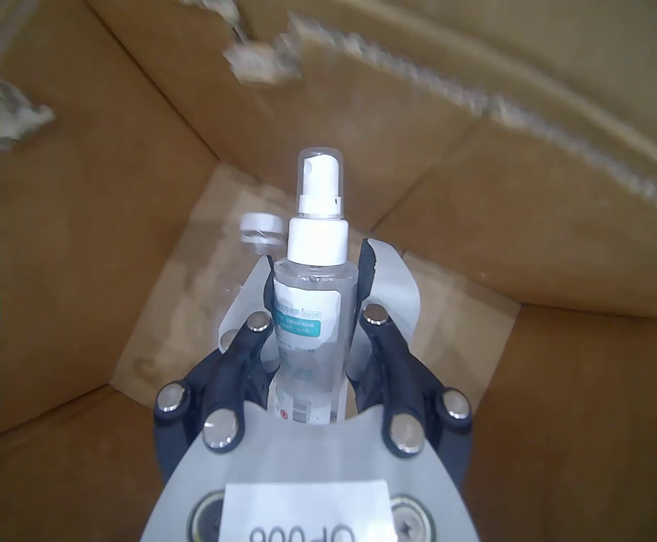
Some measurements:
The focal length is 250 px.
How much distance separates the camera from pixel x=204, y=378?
Measured from the camera, pixel x=204, y=378 is 8 centimeters away.

